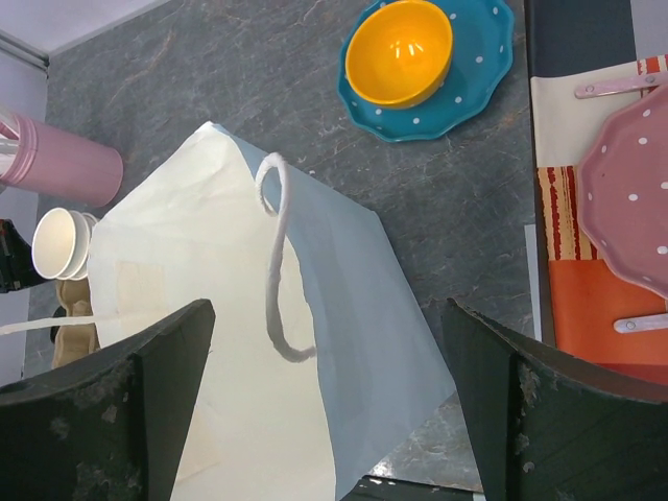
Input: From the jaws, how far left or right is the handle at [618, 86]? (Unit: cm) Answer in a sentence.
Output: My estimate is 27.2 cm right.
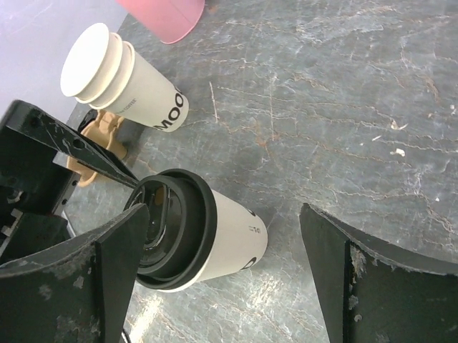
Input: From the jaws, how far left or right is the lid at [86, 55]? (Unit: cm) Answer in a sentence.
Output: My estimate is 15.0 cm left.
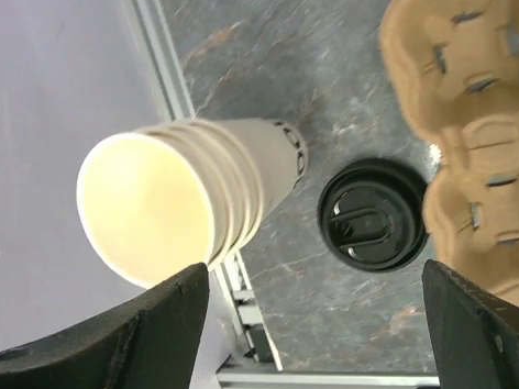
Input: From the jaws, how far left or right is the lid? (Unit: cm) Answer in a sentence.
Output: My estimate is 4.1 cm right.
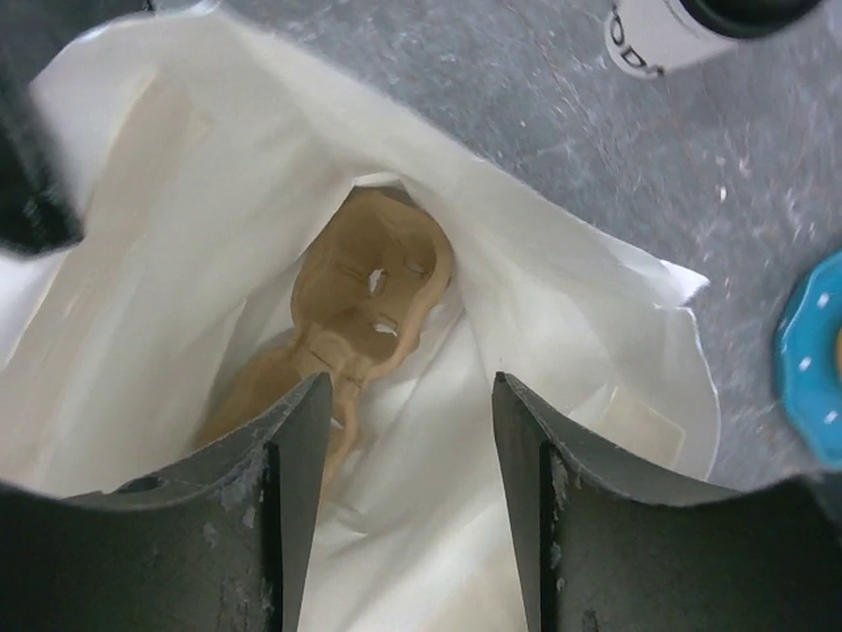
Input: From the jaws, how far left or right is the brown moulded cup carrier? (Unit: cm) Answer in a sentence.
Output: My estimate is 2.5 cm left.
